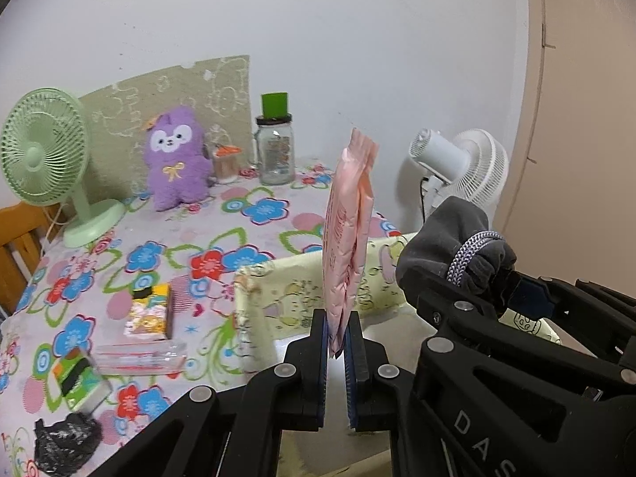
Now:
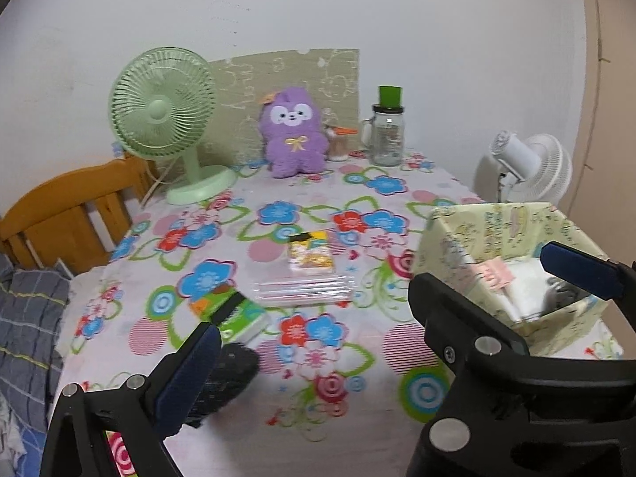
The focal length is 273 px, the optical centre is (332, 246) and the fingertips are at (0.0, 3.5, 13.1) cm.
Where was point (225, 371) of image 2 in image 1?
[67, 441]
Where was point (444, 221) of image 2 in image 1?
[239, 291]
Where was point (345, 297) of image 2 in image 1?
[175, 368]
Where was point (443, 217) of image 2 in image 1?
[243, 284]
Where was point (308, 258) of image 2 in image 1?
[141, 321]
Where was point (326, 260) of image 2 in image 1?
[157, 323]
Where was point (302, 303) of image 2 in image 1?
[134, 373]
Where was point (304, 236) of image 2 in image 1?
[147, 291]
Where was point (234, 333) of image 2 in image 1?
[76, 403]
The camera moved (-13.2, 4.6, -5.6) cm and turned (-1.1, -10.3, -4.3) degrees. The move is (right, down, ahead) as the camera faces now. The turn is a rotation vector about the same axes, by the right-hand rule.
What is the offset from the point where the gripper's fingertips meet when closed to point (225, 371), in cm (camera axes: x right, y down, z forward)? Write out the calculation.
Same point in image 1: (67, 441)
Lens distortion: too large to triangulate
Estimated depth ≈ 19.2 cm
Right of the camera ≈ -8.6 cm
Down from the camera ≈ 10.1 cm
From the fingertips = (right, down, depth) - fingertips = (-8.6, 10.1, 19.2) - (0.0, 3.5, 13.1) = (-8.6, 6.6, 6.1) cm
Between the fingers? no
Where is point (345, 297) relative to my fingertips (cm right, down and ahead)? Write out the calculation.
Same point in image 1: (175, 368)
Lens distortion: too large to triangulate
Estimated depth ≈ 28.3 cm
Right of the camera ≈ 1.5 cm
Down from the camera ≈ 5.3 cm
From the fingertips = (right, down, depth) - fingertips = (1.5, 5.3, 28.3) - (0.0, 3.5, 13.1) = (1.5, 1.8, 15.2) cm
Between the fingers? no
